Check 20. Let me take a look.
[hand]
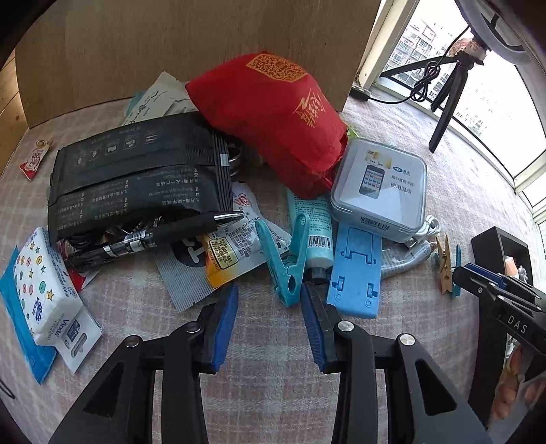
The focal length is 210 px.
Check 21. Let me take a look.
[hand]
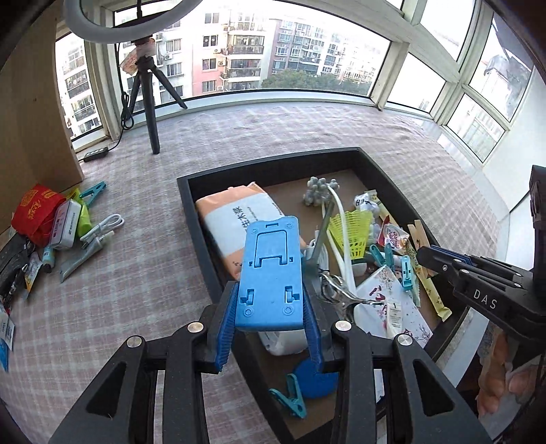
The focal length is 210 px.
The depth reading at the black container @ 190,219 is 212 millimeters.
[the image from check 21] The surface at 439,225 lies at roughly 341 millimeters from the camera.
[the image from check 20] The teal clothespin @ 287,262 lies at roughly 117 millimeters from the camera.
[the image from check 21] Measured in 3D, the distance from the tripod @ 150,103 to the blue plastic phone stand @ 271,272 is 362 millimeters.
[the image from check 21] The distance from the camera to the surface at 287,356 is 192 millimeters.
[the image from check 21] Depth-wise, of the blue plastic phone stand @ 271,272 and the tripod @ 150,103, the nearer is the blue plastic phone stand.
